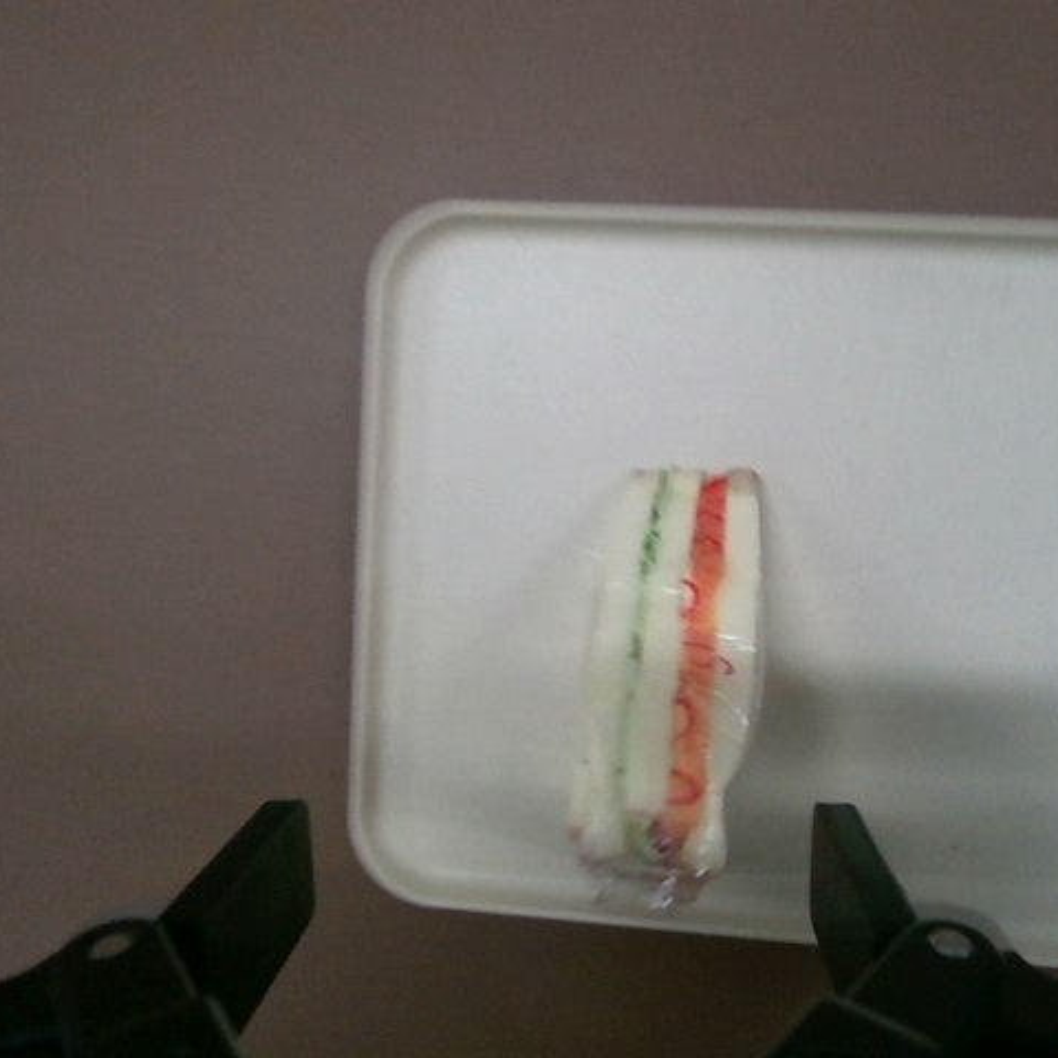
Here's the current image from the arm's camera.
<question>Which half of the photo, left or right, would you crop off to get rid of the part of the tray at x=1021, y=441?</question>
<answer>Right.</answer>
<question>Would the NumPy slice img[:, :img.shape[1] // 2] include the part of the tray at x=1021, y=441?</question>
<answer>No.</answer>
